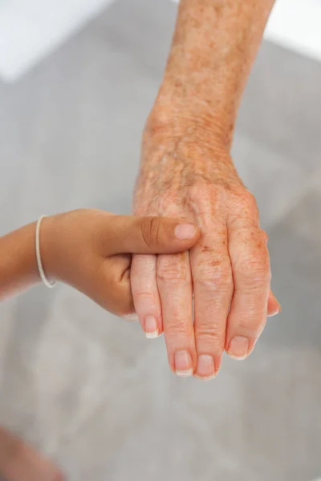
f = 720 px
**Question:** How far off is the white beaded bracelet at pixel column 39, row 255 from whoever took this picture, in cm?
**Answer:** ~48.7 cm

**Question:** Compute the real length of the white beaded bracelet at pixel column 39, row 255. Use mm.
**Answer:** ~49 mm

